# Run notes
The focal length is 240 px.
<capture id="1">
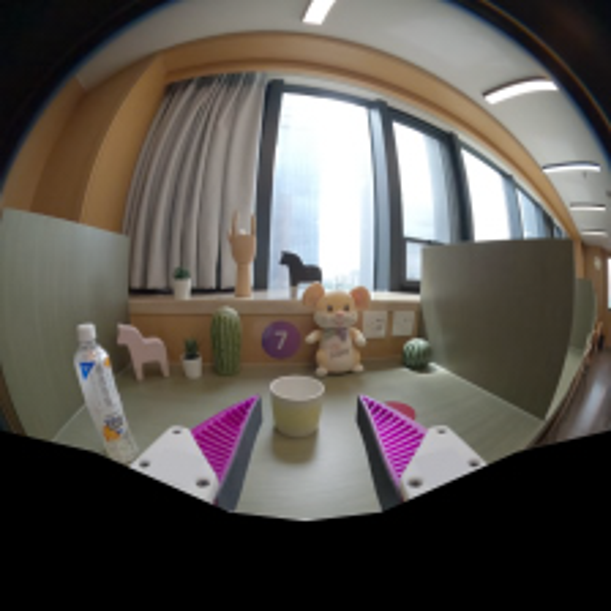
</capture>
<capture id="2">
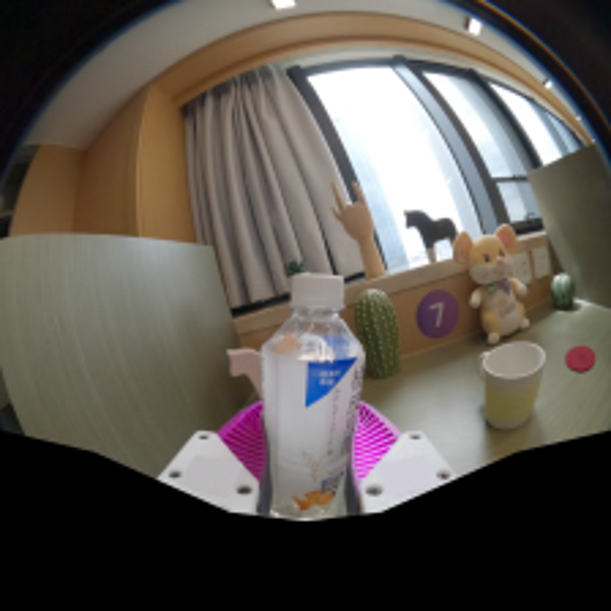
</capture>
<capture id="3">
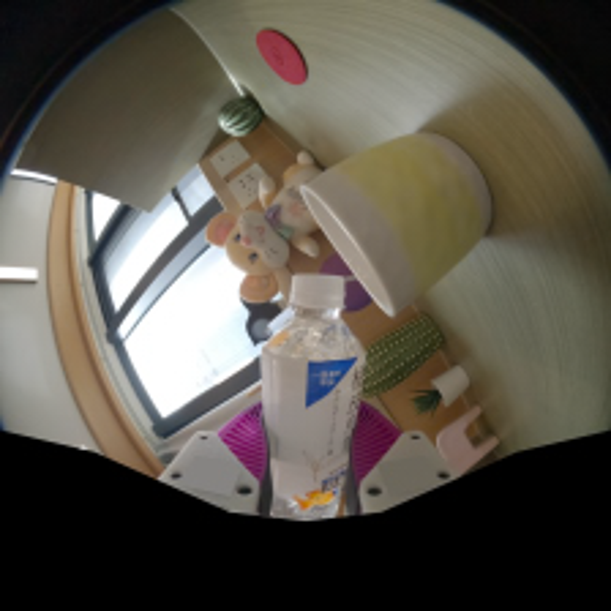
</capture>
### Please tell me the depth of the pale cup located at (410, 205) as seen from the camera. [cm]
8.8 cm

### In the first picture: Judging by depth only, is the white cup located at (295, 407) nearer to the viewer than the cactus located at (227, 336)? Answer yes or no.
yes

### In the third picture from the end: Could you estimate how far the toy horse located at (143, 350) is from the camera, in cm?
51.3 cm

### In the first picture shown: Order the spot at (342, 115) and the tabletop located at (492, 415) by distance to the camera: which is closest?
the tabletop located at (492, 415)

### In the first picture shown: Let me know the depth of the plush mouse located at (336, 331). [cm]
65.1 cm

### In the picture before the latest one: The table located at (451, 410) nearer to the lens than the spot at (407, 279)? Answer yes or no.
yes

